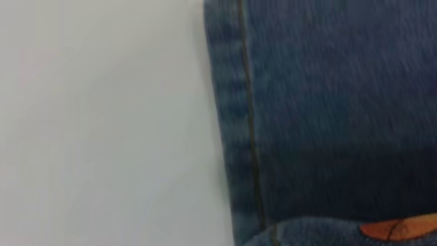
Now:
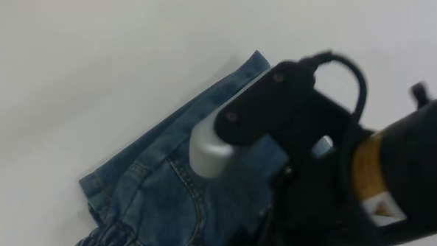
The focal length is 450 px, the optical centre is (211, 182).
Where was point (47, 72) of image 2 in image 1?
out of view
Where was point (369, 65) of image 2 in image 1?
out of view
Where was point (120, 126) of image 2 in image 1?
out of view
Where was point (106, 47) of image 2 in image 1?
out of view
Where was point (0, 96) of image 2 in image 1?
out of view
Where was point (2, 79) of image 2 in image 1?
out of view
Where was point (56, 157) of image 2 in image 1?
out of view
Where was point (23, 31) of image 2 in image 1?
out of view
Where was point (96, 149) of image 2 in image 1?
out of view
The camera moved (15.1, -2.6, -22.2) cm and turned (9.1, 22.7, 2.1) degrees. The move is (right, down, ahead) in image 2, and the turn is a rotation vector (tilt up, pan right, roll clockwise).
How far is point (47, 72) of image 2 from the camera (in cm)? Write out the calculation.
In image 1: out of view, so can't triangulate
Estimated depth ≈ 42.2 cm
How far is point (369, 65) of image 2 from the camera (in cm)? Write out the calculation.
In image 1: out of view, so can't triangulate
Estimated depth ≈ 45.6 cm
